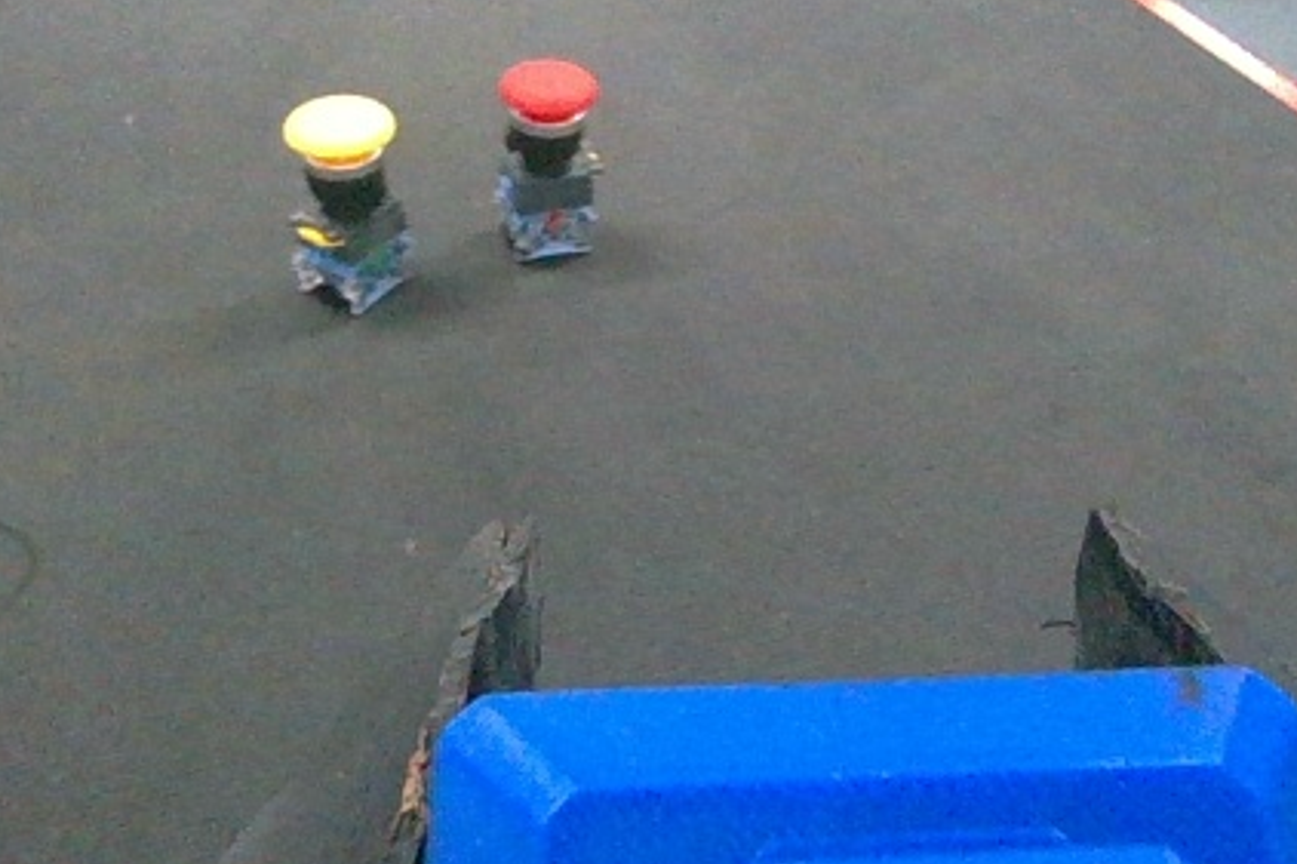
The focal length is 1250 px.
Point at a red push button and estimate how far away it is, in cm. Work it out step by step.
Location: (545, 149)
Opposite edges: (547, 59), (547, 262)
Size in pixels = 262 - 59 = 203 px
Physical size ~ 8.5 cm
Depth = focal length * physical size / size in pixels = 1250 * 8.5 / 203 = 52.3 cm
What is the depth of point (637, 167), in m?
0.597
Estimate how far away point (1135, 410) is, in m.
0.481
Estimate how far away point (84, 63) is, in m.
0.645
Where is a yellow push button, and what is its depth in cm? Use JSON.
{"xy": [342, 198], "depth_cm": 46.1}
